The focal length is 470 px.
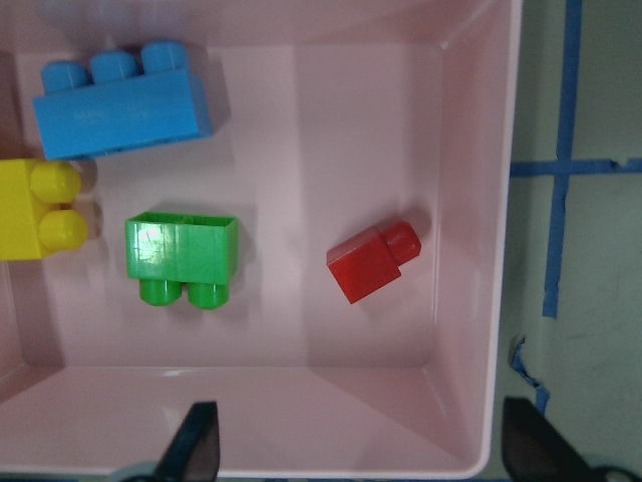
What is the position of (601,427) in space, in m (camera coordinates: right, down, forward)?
(0.205, 0.137, 0.342)

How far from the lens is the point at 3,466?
247 mm

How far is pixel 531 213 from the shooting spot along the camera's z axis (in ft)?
1.018

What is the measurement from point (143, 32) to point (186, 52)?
26mm

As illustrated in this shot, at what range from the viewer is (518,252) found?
31.6cm

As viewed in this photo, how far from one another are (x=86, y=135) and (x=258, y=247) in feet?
0.411

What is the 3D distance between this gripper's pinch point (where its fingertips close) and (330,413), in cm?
13.5

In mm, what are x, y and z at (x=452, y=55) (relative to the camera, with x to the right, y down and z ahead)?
(77, -109, 275)

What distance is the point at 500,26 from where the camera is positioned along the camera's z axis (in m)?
0.206

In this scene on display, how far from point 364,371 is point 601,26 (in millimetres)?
269

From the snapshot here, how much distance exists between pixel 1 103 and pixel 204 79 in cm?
13.8

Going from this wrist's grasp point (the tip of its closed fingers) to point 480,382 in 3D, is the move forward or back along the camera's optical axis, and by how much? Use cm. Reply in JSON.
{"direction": "forward", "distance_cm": 7.4}

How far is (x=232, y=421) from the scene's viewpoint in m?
0.280

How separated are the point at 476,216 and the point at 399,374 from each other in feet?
0.454

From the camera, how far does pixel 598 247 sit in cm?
31.3

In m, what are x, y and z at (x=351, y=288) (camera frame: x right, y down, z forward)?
(0.018, 0.030, 0.292)

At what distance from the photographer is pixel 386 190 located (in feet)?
1.016

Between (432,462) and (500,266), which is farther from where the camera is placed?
(432,462)

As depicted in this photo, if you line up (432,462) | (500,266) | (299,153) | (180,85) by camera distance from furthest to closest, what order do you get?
(299,153)
(180,85)
(432,462)
(500,266)

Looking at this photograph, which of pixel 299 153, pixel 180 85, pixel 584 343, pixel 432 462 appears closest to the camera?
pixel 432 462

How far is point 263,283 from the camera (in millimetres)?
326

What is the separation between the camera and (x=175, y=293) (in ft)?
0.997

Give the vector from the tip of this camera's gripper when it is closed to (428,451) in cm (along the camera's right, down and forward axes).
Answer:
(4.5, 5.5, 9.1)

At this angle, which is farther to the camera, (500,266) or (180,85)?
(180,85)

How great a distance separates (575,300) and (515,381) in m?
0.071

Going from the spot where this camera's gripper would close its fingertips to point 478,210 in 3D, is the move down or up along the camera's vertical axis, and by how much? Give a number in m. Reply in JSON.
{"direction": "up", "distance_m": 0.073}
